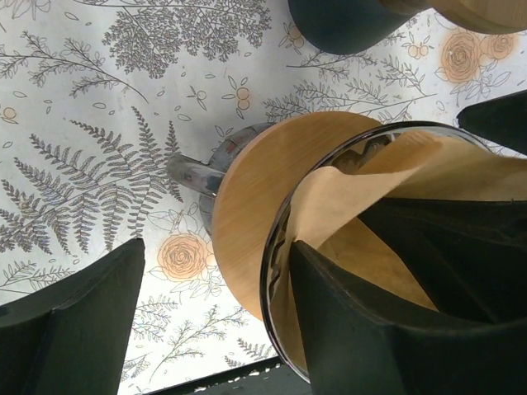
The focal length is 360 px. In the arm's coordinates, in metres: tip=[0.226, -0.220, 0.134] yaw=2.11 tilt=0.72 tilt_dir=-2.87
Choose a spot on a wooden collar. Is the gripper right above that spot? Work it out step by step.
Wooden collar: at (254, 198)
Where the gripper would land: (181, 196)
Error right in the image ≈ 0.023 m
Error up in the image ≈ 0.015 m
Image right, in the arm's axes = (cos(yaw), sin(yaw)) = (cos(2.11), sin(2.11)) = (-0.513, 0.858)
Image up, in the arm's axes = (-sin(yaw), cos(yaw)) = (-0.858, -0.513)
Move = error right × image right + error up × image up = 0.023 × (-0.513, 0.858) + 0.015 × (-0.858, -0.513) = (-0.025, 0.012) m
Goal = tip + move = (0.226, -0.220) + (-0.025, 0.012) = (0.201, -0.208) m
Length of the move = √((-0.025)² + 0.012²) = 0.028 m
Lined up (within 0.02 m)? 0.028 ≥ 0.02, so no
